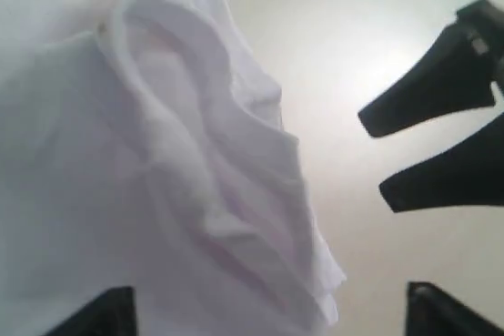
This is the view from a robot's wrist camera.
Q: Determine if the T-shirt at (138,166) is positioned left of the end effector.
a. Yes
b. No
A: a
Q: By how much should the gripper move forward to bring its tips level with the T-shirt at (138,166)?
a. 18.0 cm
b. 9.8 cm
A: b
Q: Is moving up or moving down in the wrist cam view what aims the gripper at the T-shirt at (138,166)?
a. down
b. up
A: b
